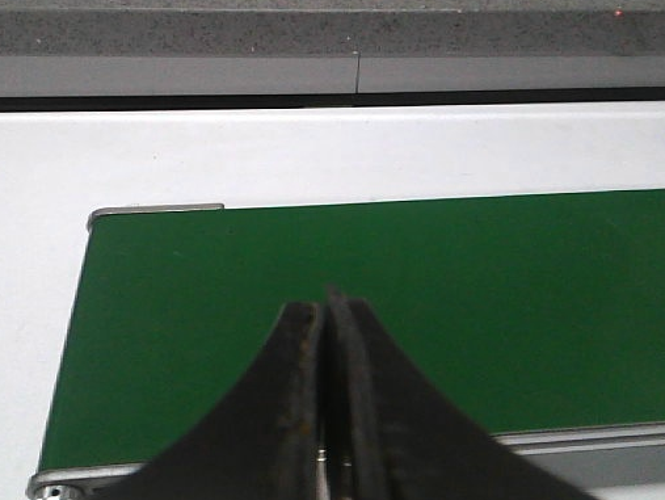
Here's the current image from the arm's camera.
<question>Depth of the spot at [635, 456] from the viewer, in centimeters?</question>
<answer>The spot at [635, 456] sits about 32.8 cm away.</answer>
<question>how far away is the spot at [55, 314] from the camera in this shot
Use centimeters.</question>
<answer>The camera is 41.0 cm from the spot at [55, 314].</answer>
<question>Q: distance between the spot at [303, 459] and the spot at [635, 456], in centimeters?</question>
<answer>The distance is about 30.6 cm.</answer>
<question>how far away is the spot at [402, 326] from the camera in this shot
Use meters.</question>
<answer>0.338 m from the camera.</answer>
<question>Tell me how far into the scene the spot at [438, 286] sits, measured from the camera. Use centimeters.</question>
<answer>Its depth is about 35.5 cm.</answer>
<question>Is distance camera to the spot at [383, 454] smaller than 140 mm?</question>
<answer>yes</answer>
